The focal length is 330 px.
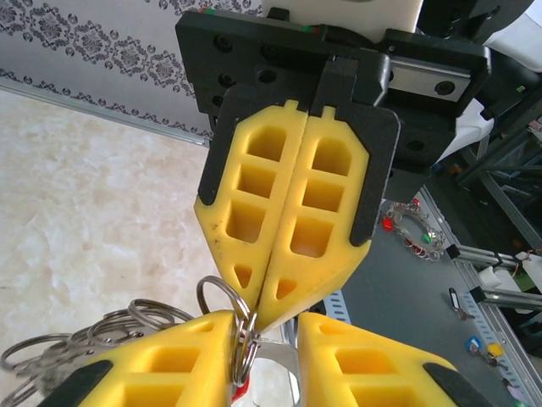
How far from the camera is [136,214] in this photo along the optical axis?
18.27 inches

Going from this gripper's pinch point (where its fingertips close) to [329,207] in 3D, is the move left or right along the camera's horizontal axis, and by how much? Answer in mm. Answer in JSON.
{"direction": "right", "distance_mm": 18}

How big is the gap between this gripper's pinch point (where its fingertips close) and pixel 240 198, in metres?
0.037

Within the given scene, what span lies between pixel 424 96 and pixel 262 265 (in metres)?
0.083

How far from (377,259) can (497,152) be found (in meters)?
3.426

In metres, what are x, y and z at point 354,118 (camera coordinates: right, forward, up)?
(0.025, 0.094, 0.025)

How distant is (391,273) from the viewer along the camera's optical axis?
649 mm

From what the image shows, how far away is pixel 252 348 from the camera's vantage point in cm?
9.2

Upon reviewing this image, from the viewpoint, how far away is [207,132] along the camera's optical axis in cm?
70.9

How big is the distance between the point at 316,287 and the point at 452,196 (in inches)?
144.88

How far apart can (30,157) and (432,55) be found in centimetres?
49.9

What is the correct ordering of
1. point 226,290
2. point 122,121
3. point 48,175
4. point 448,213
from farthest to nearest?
point 448,213 → point 122,121 → point 48,175 → point 226,290

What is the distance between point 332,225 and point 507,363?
763 millimetres

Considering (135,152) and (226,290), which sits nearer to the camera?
(226,290)

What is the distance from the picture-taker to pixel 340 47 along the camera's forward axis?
0.336 feet

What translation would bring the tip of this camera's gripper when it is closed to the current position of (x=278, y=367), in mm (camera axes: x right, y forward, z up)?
(15, 322, -168)

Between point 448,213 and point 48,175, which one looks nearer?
point 48,175

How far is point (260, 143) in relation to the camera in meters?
0.102

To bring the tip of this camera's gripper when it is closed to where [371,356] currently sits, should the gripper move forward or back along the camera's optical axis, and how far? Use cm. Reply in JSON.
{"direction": "back", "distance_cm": 2.2}

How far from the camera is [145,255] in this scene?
43.0 centimetres

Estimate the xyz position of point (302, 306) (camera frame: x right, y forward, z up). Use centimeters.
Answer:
(1.1, 9.5, -2.9)

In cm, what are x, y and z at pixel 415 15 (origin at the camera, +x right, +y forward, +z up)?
(4.7, 10.3, 6.0)

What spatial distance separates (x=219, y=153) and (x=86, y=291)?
0.348m

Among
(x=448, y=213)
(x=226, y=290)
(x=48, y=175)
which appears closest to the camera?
(x=226, y=290)

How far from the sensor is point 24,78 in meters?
0.572

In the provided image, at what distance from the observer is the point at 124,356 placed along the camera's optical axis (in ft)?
0.219
